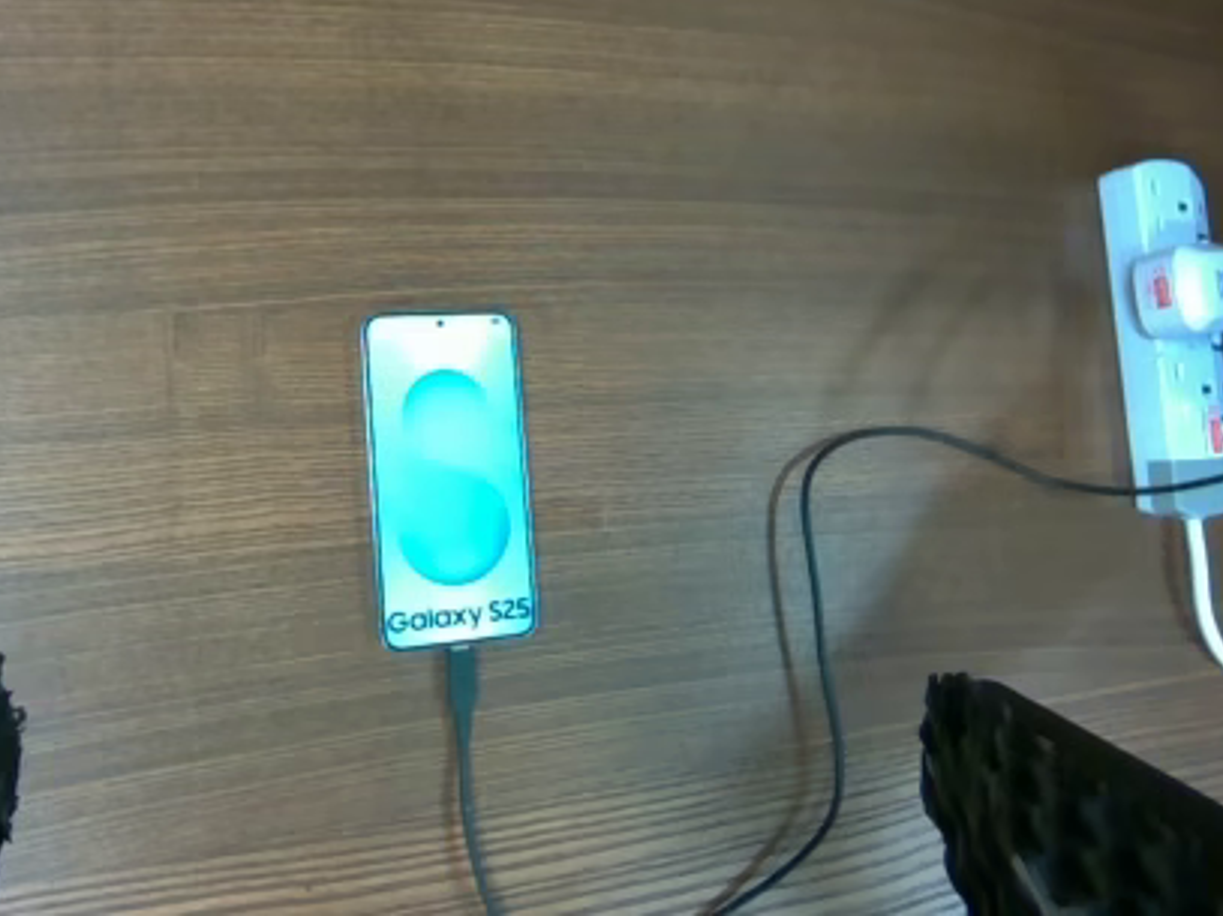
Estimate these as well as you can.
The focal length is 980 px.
Q1. For my lab report, what is the width of the phone?
A1. 2.8in

Q2. I need the length of the phone.
A2. 5.7in

Q3. I'm trying to figure out if the phone or the socket is closer to the camera. Which?
A3. The phone

